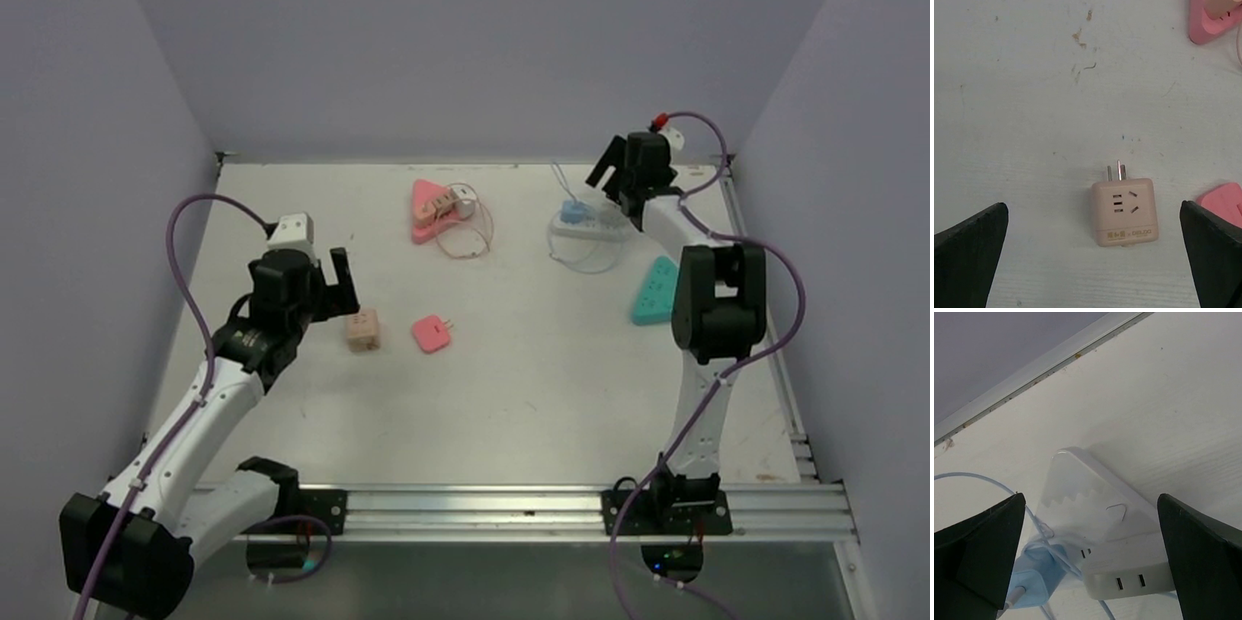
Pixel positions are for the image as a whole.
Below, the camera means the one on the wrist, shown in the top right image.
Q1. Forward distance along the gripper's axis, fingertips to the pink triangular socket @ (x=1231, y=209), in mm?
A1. 87

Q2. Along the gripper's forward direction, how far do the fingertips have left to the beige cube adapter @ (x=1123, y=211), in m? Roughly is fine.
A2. 0.06

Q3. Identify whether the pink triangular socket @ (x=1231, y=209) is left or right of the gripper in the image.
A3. right

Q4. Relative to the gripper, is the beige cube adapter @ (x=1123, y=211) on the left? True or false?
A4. false

